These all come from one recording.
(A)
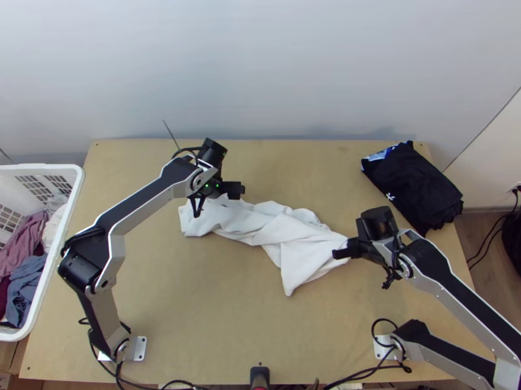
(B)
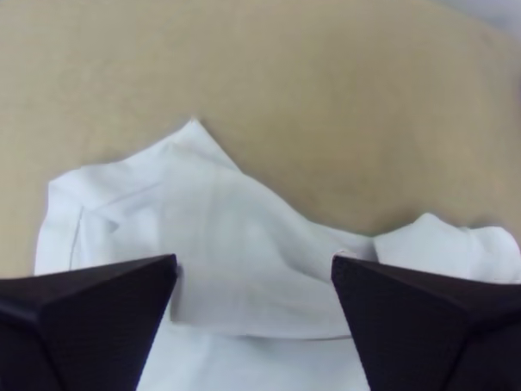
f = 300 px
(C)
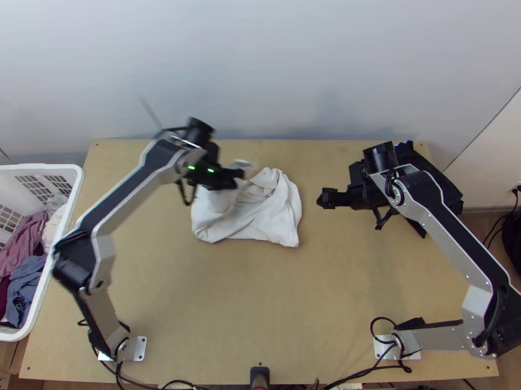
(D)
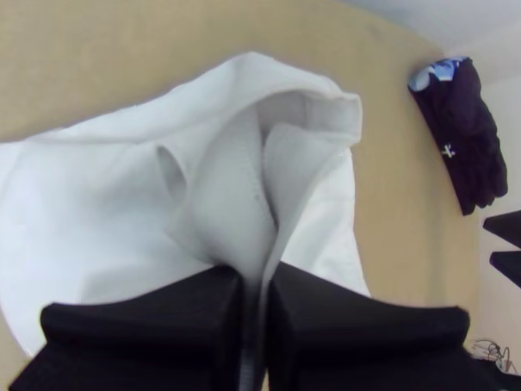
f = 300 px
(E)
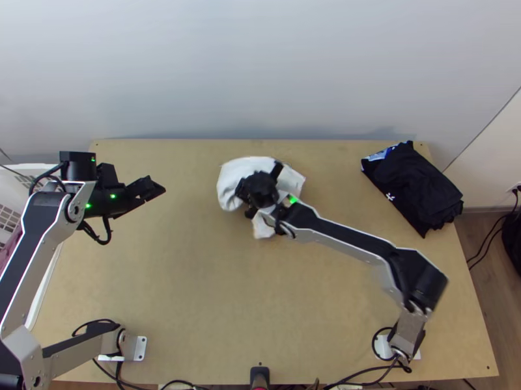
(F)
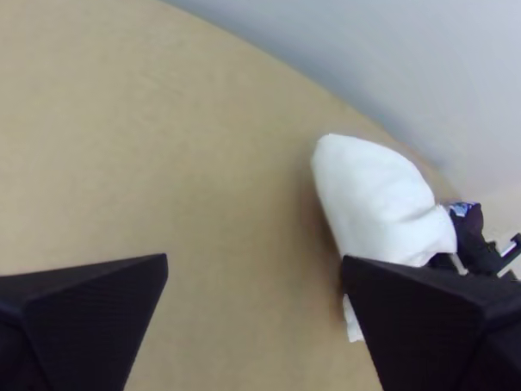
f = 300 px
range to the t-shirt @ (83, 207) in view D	18.9 cm
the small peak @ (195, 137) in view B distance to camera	18.6 cm
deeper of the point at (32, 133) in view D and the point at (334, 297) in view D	the point at (32, 133) in view D
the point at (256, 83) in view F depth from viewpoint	40.8 cm
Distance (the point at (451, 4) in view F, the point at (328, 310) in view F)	49.6 cm
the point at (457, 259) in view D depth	49.5 cm
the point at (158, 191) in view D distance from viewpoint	20.8 cm
